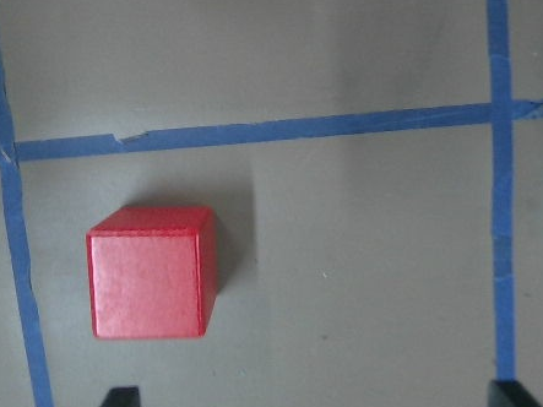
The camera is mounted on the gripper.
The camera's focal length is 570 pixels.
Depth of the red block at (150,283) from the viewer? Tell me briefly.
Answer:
The estimated depth of the red block at (150,283) from the camera is 240 mm.
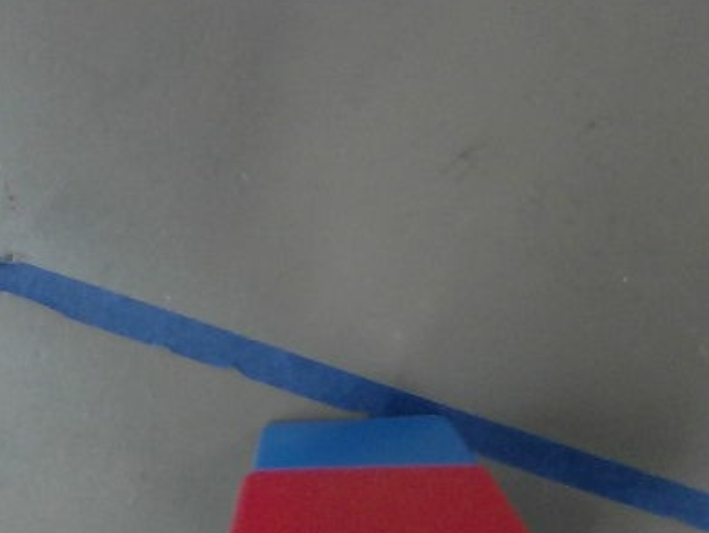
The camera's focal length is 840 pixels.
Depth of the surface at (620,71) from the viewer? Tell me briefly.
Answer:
The estimated depth of the surface at (620,71) from the camera is 210 mm.
